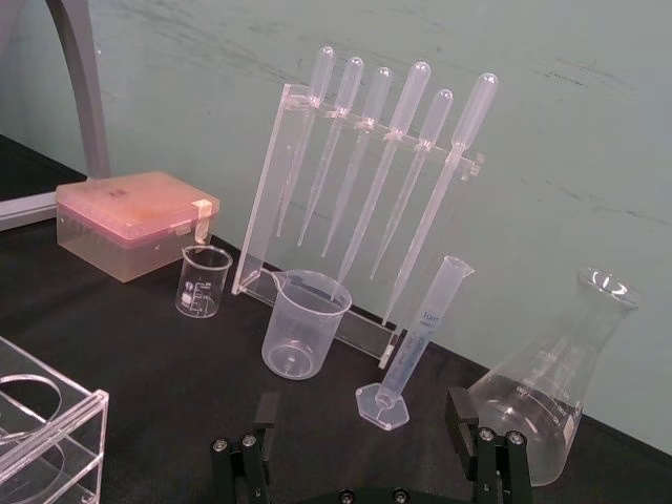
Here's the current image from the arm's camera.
> Not the pixel distance, the real one: how far is point (x=188, y=291) from point (x=274, y=327), in meters?
0.079 meters
> Not the pixel distance, the real one: how far is point (x=126, y=481) from point (x=63, y=312), in meters?
0.145 meters
> Not the pixel distance, the real one: how far is point (x=239, y=23) from point (x=116, y=103), in meters?
0.298 meters
> quick check: point (x=126, y=481) or point (x=116, y=103) closer to cam?
point (x=126, y=481)
